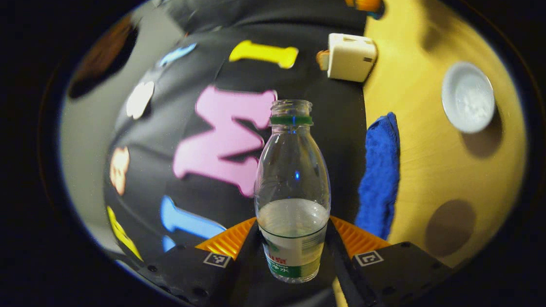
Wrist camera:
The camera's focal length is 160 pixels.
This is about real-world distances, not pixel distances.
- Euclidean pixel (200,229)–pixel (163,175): 249 millimeters
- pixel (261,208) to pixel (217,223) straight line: 360 millimeters
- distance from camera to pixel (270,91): 452 millimeters
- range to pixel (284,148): 100 millimeters
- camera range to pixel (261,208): 104 millimeters
